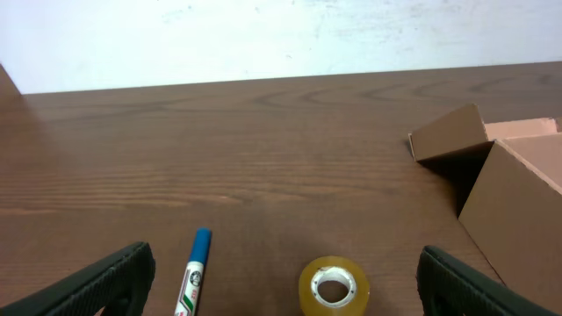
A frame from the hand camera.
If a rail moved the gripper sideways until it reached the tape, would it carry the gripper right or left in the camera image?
Right.
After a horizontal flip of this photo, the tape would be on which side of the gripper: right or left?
Left.
